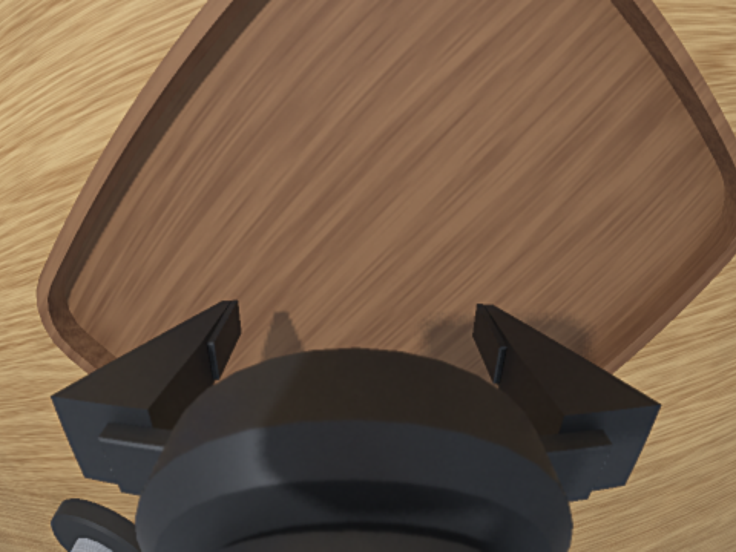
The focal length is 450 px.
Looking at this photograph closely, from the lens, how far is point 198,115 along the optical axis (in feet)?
0.515

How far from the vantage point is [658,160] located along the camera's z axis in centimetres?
16.1

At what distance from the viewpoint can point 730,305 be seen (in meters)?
0.192

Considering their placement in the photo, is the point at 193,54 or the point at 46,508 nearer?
the point at 193,54

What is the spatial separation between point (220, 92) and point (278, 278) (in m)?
0.078

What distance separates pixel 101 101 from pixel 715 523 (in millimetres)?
533

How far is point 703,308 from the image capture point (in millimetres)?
193

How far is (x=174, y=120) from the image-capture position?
0.516 feet

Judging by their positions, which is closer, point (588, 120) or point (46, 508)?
point (588, 120)

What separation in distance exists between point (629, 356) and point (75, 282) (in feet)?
0.858

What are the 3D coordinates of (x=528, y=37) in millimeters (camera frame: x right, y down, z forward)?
(60, -88, 144)

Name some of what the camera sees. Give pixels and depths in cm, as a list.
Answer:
- tray (405, 183): 16.8 cm

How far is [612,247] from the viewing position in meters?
0.177

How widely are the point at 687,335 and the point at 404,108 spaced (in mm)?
187

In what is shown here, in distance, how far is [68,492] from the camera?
0.855ft

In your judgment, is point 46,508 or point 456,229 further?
point 46,508

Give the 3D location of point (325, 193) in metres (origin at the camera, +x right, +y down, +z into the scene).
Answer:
(-0.016, -0.031, 0.170)

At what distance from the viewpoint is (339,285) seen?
7.29 inches
